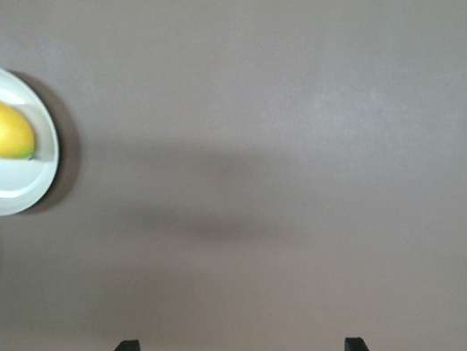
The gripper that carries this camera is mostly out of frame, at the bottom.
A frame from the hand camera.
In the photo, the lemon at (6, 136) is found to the left of the gripper.
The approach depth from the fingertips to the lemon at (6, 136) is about 27 cm.
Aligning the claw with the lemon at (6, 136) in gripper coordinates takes 30 cm left and 13 cm up.
